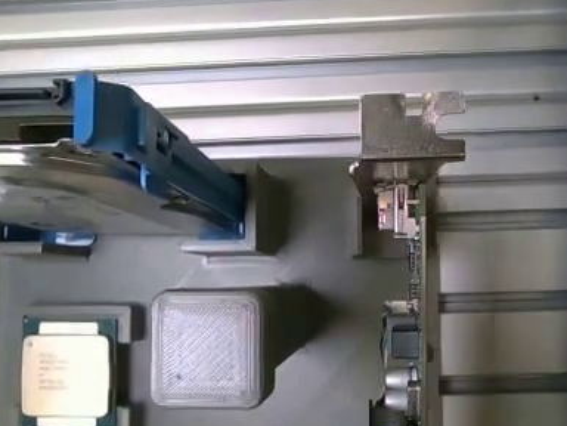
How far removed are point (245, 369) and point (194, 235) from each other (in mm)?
149

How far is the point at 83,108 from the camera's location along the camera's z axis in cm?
13.0

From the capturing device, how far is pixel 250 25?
1.008ft

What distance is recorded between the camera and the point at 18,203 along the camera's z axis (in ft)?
0.66

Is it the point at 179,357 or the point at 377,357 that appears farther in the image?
the point at 377,357

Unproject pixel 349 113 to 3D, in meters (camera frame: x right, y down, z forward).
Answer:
(0.033, -0.050, 0.293)

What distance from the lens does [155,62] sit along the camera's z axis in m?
0.31

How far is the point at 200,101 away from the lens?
0.31 metres

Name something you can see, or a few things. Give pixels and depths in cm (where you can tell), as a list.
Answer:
- processor chip (67, 374): 27.6 cm
- blue-railed hard drive (45, 178): 16.1 cm
- green gpu (411, 332)
- gray fixture tray (309, 422): 27.1 cm

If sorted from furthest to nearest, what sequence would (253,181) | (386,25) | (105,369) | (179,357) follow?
(386,25), (105,369), (253,181), (179,357)

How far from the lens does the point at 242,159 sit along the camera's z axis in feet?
0.96

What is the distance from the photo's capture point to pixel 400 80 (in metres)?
0.29

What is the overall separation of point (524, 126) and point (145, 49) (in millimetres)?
197

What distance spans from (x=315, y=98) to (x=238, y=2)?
0.213 ft

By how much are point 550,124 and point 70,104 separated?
224mm

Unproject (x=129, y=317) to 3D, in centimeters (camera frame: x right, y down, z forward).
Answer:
(-7.2, 4.9, 28.0)

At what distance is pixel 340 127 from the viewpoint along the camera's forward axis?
11.53 inches

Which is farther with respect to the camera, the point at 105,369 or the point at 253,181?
the point at 105,369
